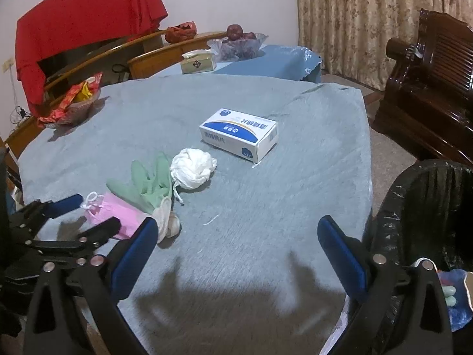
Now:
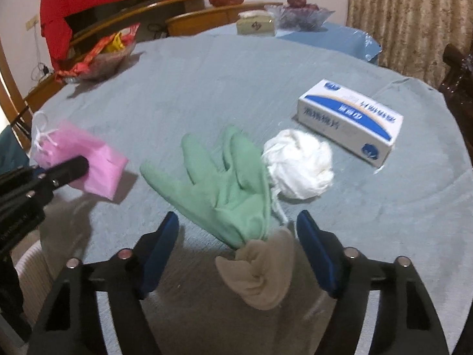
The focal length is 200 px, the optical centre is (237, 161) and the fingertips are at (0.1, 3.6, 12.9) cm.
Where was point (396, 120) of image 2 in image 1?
[267, 126]
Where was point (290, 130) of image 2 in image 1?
[186, 149]
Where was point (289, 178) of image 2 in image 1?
[180, 176]
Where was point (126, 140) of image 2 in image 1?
[99, 169]
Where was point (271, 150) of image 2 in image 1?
[173, 162]
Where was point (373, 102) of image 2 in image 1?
[253, 117]
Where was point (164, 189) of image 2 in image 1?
[119, 192]
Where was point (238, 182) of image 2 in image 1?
[158, 183]
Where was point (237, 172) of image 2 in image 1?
[158, 178]
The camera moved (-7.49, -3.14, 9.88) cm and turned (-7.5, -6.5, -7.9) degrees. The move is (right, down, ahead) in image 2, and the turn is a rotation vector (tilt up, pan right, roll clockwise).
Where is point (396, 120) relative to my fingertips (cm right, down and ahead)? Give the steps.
Same point in image 1: (267, 126)
Lens distortion: too large to triangulate
Depth ≈ 14.3 cm
Right of the camera ≈ 15.2 cm
Down from the camera ≈ -3.9 cm
Offset = (right, down, depth) − fingertips = (15.2, -3.9, 14.3) − (0.1, 3.6, 12.9) = (15.1, -7.5, 1.4) cm
Between the fingers? no
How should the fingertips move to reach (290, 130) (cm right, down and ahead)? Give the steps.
Same point in image 1: (186, 149)
Lens distortion: small
With the camera's turn undone = (186, 149) rotated by (7.5, 6.5, 7.9) degrees = (213, 118)
Shift in x = 213 − 290 = -77 px
Pixels from centre = 213 − 237 = -24 px
Depth = (focal length × move right − pixels from centre × move ahead) / shift = (200 × (-7.49) − (-24) × 9.88) / (-77) = (-1498 − (-237.12)) / (-77) = -1260.88 / (-77) = 16.4 cm
Right of the camera ≈ 4.5 cm
Down from the camera ≈ -2.6 cm
Offset = (right, down, depth) − fingertips = (4.5, -2.6, 16.4) − (0.1, 3.6, 12.9) = (4.4, -6.2, 3.5) cm
Between the fingers? no
